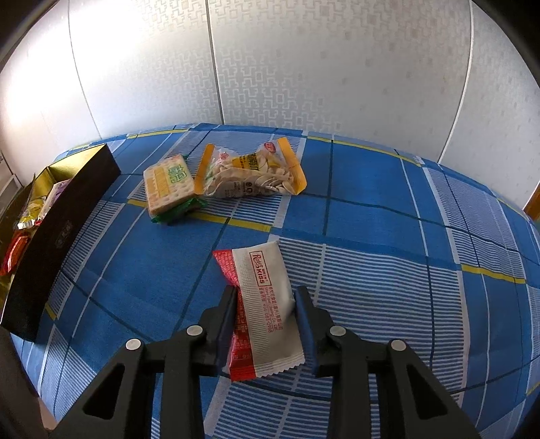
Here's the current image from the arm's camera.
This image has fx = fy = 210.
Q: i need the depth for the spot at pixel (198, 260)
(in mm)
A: Approx. 149 mm.
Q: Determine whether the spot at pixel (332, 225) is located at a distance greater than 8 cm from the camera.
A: Yes.
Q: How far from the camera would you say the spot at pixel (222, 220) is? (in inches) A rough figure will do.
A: Approx. 7 in.
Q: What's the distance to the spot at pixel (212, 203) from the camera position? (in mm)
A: Approx. 184 mm.
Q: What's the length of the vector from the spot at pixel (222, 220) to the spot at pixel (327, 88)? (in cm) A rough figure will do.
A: Approx. 25 cm.
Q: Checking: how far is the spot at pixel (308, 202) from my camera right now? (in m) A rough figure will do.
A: Approx. 0.18 m.
